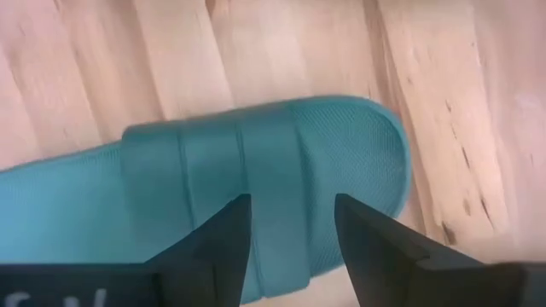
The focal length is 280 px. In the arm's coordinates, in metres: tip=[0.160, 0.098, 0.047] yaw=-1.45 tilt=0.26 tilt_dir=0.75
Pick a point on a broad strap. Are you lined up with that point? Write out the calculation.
Broad strap: at (277, 162)
Spot straight below the gripper: (300, 188)
Error right in the image: about -0.011 m
Error up in the image: about 0.012 m
Image right, in the arm's axes = (cos(yaw), sin(yaw)) = (cos(-1.45), sin(-1.45)) = (0.121, -0.993)
Image up, in the arm's axes = (-sin(yaw), cos(yaw)) = (0.993, 0.121)
Move = error right * image right + error up * image up = -0.011 * (0.121, -0.993) + 0.012 * (0.993, 0.121) = (0.011, 0.012) m
Target = tip + move = (0.160, 0.098) + (0.011, 0.012) = (0.171, 0.110) m
Length of the move = sqrt(0.011^2 + 0.012^2) = 0.016 m
Lined up (within 0.02 m)? 0.016 < 0.02, so yes
